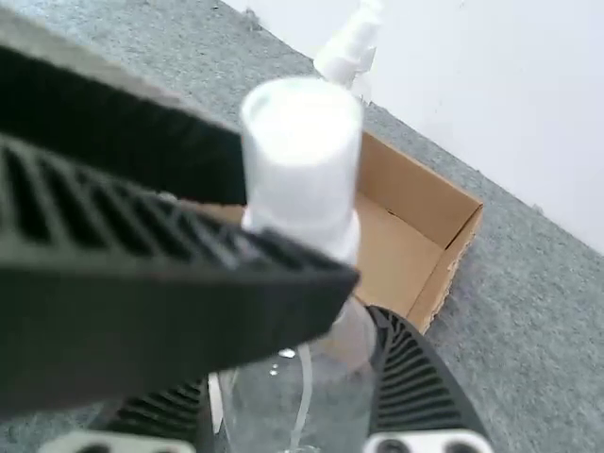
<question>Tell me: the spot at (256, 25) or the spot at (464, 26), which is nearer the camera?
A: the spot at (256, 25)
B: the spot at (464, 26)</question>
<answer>B</answer>
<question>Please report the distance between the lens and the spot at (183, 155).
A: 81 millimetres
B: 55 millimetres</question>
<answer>A</answer>
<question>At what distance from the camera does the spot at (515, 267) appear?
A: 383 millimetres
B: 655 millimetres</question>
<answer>A</answer>
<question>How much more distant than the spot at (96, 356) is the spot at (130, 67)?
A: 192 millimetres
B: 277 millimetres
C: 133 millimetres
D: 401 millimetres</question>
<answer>D</answer>
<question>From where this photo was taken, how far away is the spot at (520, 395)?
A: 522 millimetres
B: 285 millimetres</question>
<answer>B</answer>
